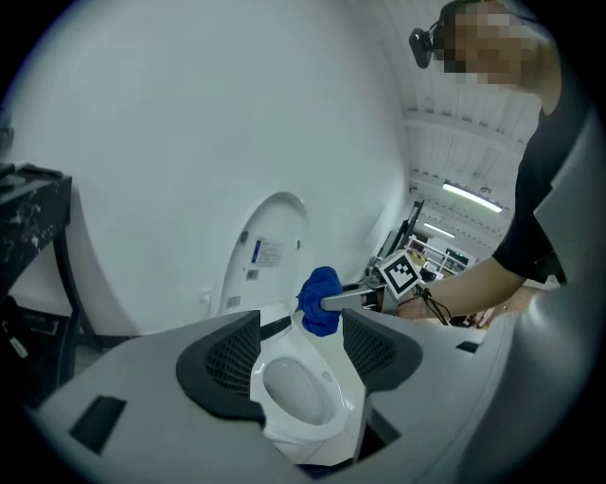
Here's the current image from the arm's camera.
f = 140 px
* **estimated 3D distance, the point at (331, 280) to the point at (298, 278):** 15.4 in
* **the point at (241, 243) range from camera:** 15.0 in
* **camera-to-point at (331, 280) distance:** 11.2 in
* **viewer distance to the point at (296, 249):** 23.7 in
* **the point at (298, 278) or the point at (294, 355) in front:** the point at (294, 355)
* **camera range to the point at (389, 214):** 90.5 in
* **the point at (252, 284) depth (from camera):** 18.0 in
